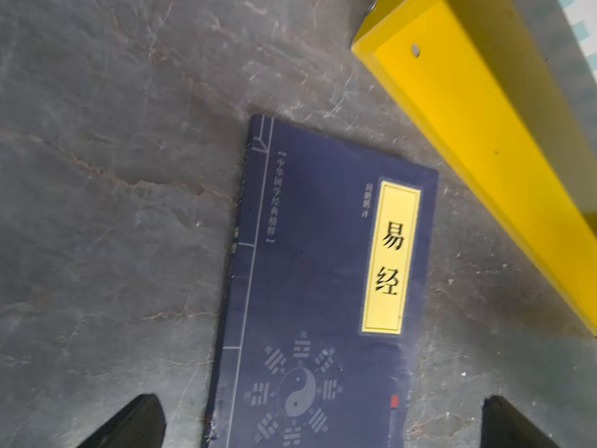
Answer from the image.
**Question:** To point the jaws dead-on at the yellow label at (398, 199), how much should they move horizontally and vertically in the gripper's frame? In metres, please. Positive means right and down.
**Answer:** (0.056, -0.007)

**Question:** Distance between end-effector fingertips and the navy floor book at (330, 248)? In metres, please.
**Answer:** 0.112

**Question:** How much farther forward along the gripper's pointing direction is the yellow label than the fingertips? In metres, please.
**Answer:** 0.142

